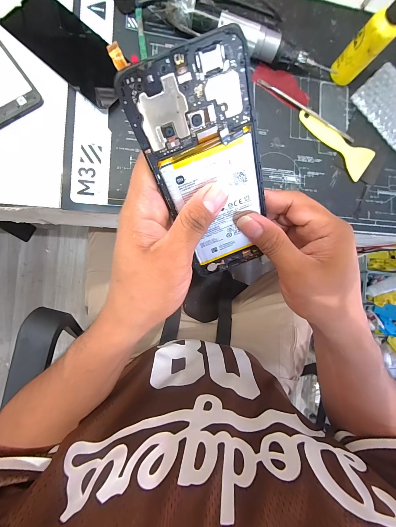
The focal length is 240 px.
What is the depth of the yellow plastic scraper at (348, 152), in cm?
34.2
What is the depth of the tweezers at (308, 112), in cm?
33.6
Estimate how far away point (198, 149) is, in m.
0.173
